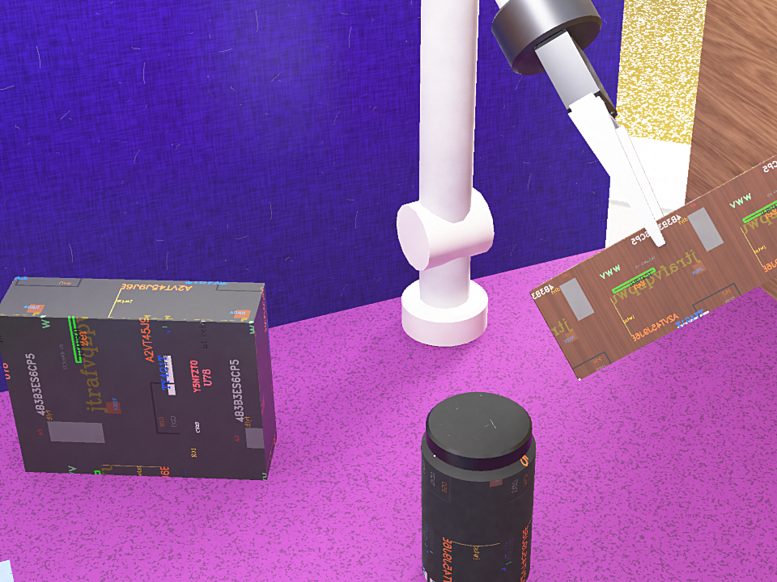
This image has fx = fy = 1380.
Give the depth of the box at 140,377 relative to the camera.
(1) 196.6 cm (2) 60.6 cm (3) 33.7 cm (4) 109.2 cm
(4)
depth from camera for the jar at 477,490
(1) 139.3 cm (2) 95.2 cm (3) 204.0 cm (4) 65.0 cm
(2)
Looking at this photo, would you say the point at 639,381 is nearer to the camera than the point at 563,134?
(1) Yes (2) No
(1)
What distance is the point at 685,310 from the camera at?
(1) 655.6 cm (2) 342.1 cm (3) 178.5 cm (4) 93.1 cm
(4)
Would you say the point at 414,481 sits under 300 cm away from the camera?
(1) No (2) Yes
(2)
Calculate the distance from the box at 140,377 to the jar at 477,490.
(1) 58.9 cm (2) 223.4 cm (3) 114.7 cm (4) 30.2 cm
(4)
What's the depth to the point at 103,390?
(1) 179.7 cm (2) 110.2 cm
(2)
